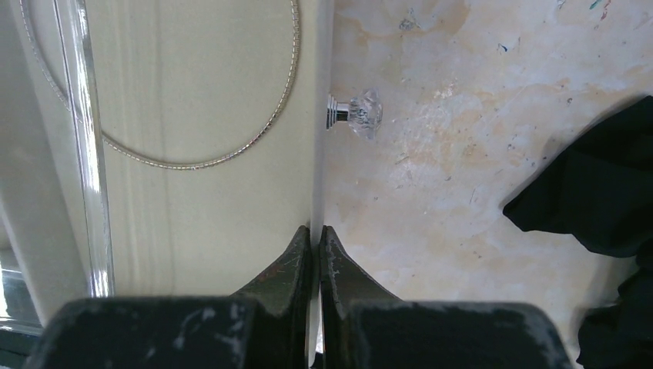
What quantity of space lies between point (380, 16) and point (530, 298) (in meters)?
0.236

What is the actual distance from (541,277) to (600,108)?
126 mm

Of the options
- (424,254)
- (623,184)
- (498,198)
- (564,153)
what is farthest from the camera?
(424,254)

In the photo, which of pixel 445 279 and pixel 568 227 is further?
pixel 445 279

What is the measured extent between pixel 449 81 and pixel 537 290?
0.178 m

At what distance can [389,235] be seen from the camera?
0.244 m

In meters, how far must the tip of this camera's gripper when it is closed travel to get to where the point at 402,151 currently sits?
0.099

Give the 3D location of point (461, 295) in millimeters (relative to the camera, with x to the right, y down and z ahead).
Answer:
(106, 86, 261)

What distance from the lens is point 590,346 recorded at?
255mm

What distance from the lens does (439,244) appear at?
0.803 feet

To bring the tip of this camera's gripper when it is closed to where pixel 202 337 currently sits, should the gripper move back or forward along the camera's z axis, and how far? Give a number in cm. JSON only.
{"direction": "back", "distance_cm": 11.8}

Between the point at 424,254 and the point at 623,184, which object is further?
the point at 424,254

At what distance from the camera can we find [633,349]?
23.5 centimetres

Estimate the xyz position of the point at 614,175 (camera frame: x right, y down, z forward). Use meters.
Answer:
(0.163, -0.006, 0.187)

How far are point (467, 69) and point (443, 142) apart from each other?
0.150ft

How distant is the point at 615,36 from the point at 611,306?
0.199 metres

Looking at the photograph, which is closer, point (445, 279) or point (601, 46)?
point (601, 46)

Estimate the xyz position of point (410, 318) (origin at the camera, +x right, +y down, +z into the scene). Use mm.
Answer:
(8, 13, 32)

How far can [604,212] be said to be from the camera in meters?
0.190

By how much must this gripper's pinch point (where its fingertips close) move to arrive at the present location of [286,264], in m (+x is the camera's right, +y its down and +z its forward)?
(-0.008, 0.002, -0.051)

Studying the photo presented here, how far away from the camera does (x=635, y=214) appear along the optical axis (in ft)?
0.613

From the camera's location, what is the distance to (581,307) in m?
0.258

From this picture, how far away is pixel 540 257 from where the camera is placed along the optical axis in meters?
0.244

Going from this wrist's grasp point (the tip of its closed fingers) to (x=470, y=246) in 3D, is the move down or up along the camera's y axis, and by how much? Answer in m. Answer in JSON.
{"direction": "down", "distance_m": 0.023}

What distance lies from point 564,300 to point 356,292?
261 millimetres

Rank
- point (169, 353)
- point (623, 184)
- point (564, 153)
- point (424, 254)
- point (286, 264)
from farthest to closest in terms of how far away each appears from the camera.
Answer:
point (424, 254) → point (564, 153) → point (623, 184) → point (286, 264) → point (169, 353)

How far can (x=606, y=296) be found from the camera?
0.252 metres
